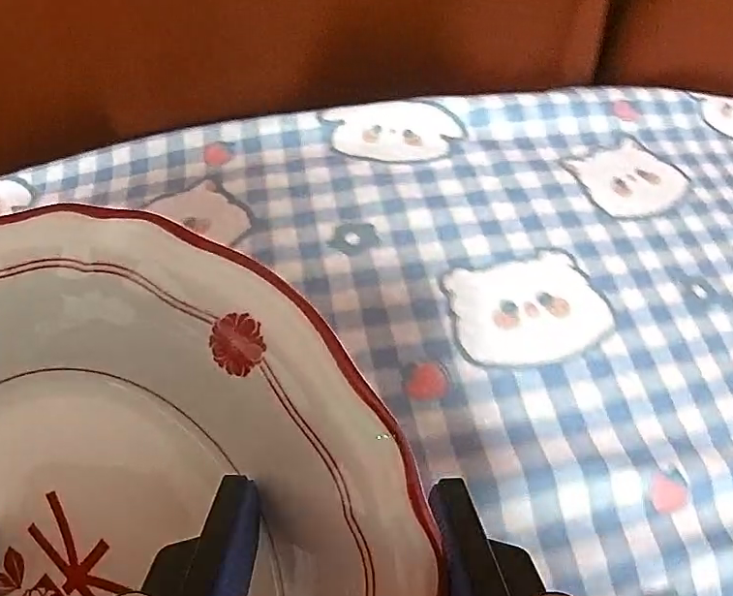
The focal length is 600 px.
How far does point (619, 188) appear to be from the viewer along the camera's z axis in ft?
1.354

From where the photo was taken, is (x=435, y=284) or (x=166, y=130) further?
(x=166, y=130)

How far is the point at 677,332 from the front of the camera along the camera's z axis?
330mm

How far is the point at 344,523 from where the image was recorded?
3.85 inches

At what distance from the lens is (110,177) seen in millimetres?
419

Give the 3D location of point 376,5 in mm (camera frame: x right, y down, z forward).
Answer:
(9, -216, 403)

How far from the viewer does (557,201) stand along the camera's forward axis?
0.401 m

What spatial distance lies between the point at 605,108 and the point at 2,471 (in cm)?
48.7

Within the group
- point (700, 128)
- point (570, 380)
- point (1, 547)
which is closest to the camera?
point (1, 547)

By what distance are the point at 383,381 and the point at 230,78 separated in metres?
0.267

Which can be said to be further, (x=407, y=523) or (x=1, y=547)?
(x=1, y=547)

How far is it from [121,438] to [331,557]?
0.188 feet

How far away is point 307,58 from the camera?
430 mm

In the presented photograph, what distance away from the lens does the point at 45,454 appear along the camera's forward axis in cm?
12.4

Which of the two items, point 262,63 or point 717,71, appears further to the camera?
point 717,71

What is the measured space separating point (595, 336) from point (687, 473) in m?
0.096

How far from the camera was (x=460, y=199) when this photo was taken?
1.310 feet

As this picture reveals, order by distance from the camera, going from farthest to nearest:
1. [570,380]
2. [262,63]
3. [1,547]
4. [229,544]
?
[262,63]
[570,380]
[1,547]
[229,544]

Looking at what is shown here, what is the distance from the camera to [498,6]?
0.409 m

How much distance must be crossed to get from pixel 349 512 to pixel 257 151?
372mm

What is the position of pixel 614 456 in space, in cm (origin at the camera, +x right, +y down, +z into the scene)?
(12.7, 7.9, 27.8)

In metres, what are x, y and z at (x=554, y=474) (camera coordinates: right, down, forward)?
(0.092, 0.084, 0.271)

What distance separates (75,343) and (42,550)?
0.051 m
